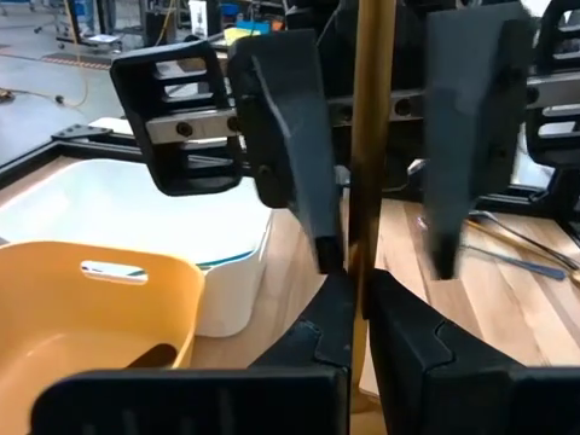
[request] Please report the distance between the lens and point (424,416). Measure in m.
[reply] about 0.06 metres
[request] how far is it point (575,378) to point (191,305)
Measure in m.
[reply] about 0.26 metres
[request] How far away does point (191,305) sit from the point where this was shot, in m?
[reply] about 0.27 metres
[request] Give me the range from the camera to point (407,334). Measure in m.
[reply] about 0.07 metres
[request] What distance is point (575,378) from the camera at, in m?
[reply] about 0.03 metres
